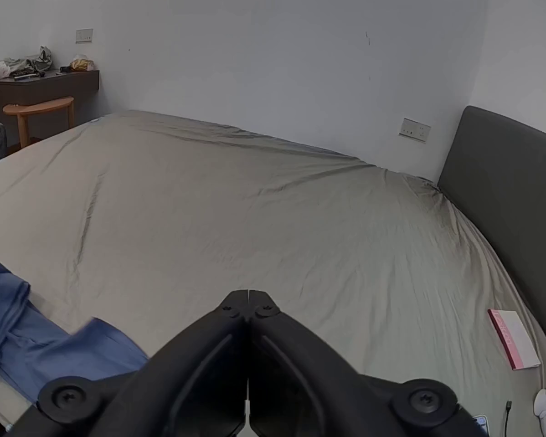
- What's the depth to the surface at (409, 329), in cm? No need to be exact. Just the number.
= 49
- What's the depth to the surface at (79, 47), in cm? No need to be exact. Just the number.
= 117
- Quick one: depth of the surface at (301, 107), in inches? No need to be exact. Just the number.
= 50
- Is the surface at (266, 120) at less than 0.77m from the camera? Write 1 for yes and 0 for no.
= 0
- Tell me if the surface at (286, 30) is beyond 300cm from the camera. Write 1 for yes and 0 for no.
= 0
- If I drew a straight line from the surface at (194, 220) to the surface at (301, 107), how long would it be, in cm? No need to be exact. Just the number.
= 93
